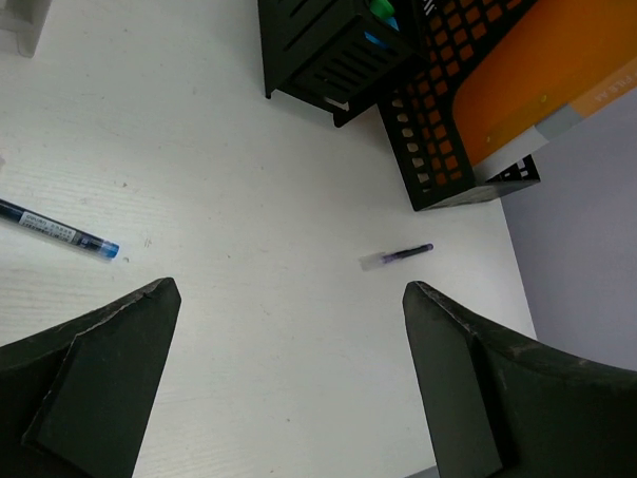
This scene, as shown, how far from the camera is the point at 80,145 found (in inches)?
11.01

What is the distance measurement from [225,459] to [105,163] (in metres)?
0.23

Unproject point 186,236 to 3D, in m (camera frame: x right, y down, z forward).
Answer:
(-0.101, -0.002, 0.314)

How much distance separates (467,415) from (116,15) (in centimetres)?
38.0

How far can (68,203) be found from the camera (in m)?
0.26

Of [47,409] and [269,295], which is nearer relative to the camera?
[47,409]

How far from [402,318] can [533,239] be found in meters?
0.45

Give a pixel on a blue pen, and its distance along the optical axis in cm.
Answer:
[46, 226], 24.3 cm

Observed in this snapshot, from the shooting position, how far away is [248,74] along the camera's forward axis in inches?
16.32

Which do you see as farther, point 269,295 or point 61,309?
point 269,295

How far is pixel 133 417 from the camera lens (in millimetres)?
112

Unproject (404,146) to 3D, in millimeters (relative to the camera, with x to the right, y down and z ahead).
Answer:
(113, -122, 552)

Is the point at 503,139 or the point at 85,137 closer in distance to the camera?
the point at 85,137

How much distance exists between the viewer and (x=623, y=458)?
0.05 m

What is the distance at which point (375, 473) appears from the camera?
37.2cm

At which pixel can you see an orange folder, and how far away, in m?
(543,70), 0.447 m

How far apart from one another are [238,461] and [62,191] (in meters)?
0.22

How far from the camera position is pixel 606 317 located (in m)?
0.69

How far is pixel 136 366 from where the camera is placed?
4.47 inches
